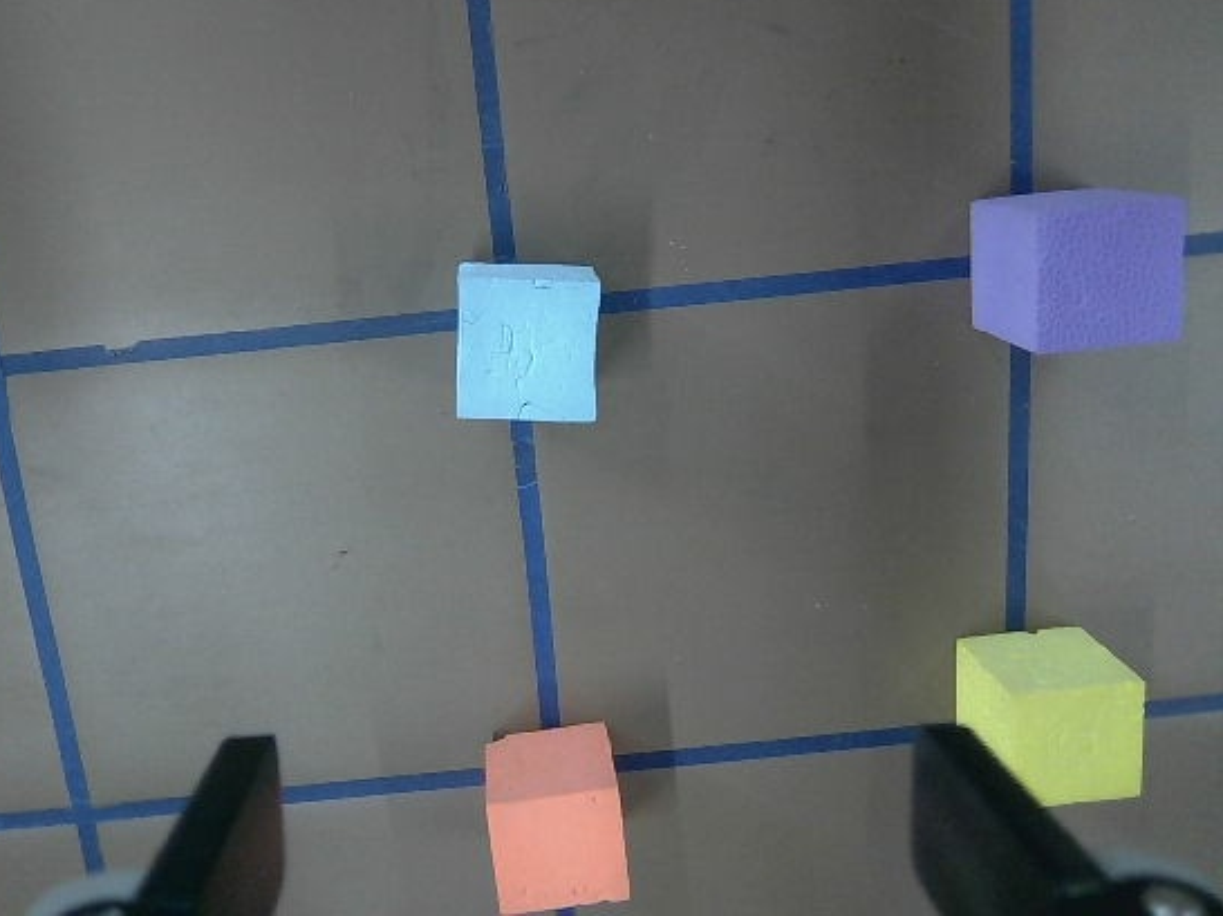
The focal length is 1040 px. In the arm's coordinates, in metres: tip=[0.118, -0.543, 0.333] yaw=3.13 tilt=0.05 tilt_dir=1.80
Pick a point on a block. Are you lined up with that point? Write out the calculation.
Block: pixel (1049, 697)
Spot straight below the gripper: (535, 415)
Offset right in the picture ≈ 0.228 m
Offset up in the picture ≈ -0.136 m
Picture right, in the arm's axes = (cos(yaw), sin(yaw)) = (cos(3.13), sin(3.13)) = (-1.000, 0.012)
Picture up, in the arm's axes = (-sin(yaw), cos(yaw)) = (-0.012, -1.000)
Move = offset right * picture right + offset up * picture up = 0.228 * (-1.000, 0.012) + (-0.136) * (-0.012, -1.000) = (-0.226, 0.139) m
Goal = tip + move = (0.118, -0.543) + (-0.226, 0.139) = (-0.108, -0.404) m
Length of the move = sqrt((-0.226)^2 + 0.139^2) = 0.265 m
Lined up (within 0.02 m)? 0.265 >= 0.02, so no
